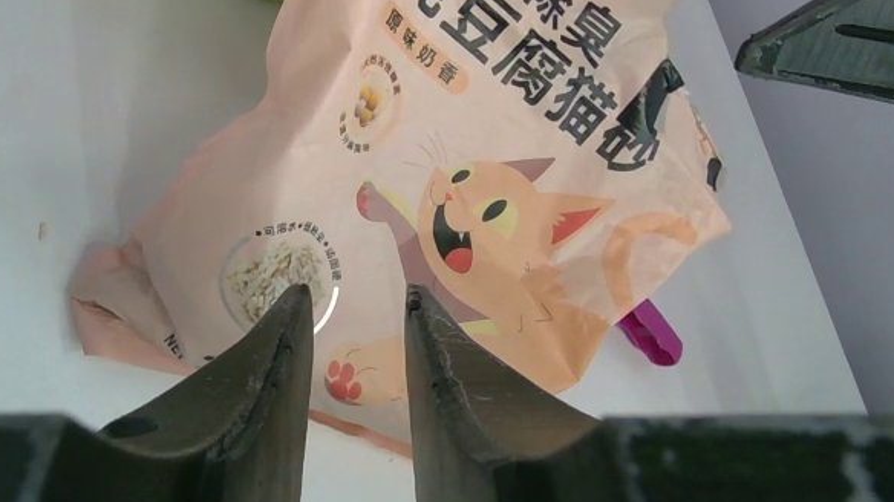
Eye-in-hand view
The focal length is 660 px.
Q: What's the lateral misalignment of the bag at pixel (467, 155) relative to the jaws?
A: right by 0.047 m
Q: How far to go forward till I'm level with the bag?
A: roughly 0.122 m
